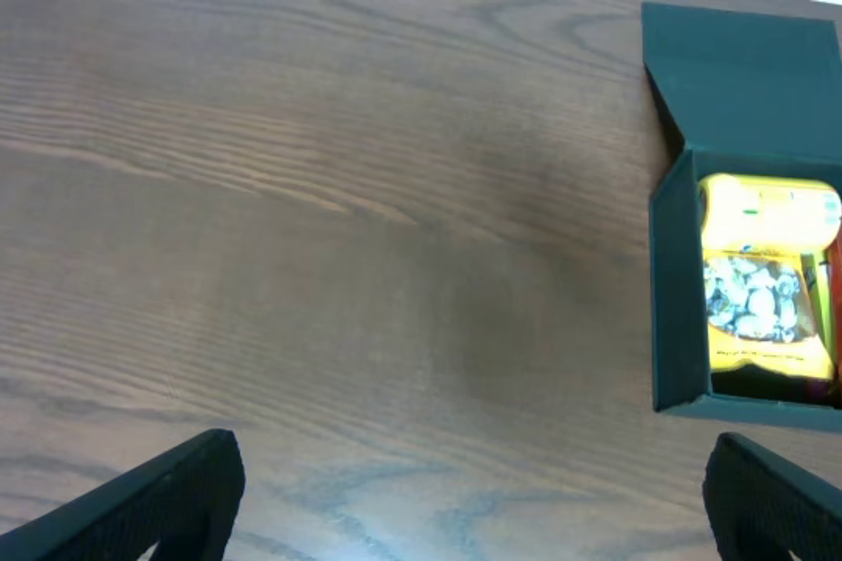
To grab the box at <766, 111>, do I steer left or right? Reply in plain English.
My answer: right.

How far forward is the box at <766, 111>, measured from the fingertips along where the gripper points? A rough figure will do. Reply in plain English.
37 cm or so.

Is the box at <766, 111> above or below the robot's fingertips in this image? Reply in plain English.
In the image, the box at <766, 111> is above the robot's fingertips.

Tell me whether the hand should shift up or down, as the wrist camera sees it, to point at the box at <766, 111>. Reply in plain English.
It's up.

